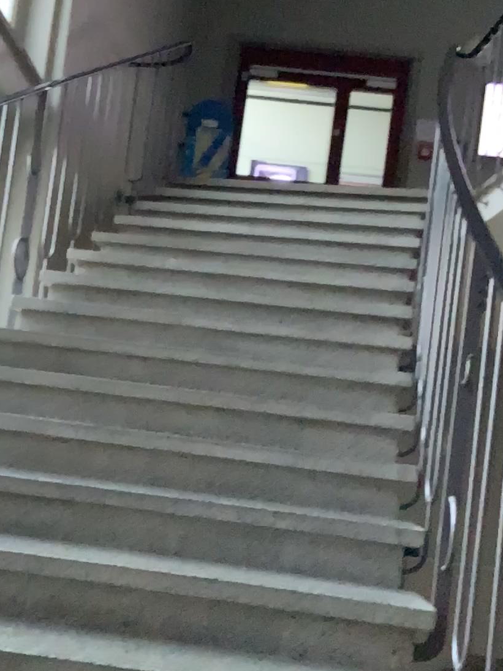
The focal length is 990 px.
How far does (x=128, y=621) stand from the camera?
227cm

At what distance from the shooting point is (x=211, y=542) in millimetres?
2557

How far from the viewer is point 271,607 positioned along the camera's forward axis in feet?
7.50

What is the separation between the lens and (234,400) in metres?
3.35

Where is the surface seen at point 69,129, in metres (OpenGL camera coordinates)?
(-0.87, 0.99, -4.75)

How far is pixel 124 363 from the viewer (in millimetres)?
3536

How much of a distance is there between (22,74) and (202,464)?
2.38 meters

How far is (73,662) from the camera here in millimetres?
1985

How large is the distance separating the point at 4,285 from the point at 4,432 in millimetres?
1098

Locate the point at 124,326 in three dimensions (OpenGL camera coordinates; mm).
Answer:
(-499, 34, -3861)

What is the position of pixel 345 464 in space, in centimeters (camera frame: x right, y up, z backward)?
(28, -39, -299)

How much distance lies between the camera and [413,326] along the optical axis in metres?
3.76

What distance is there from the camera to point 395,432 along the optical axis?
3.22m

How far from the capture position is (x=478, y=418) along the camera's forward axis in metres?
2.10
